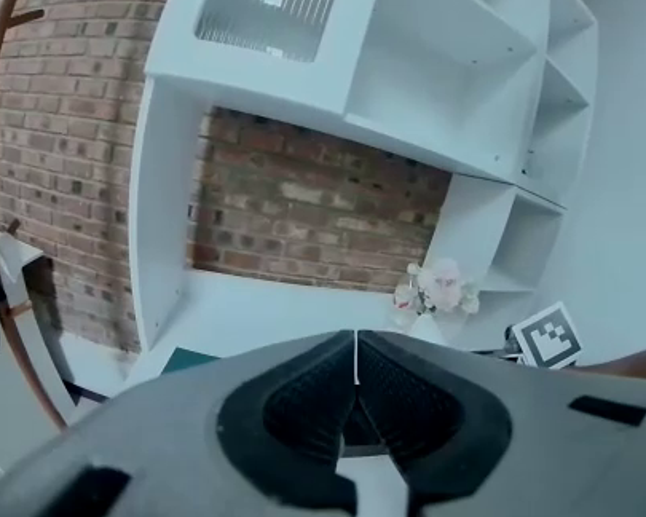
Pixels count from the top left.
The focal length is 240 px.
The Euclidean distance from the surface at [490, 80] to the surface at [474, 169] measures 29.1 cm.
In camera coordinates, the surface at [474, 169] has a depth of 41.9 cm.
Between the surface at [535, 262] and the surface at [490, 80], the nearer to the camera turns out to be the surface at [490, 80].
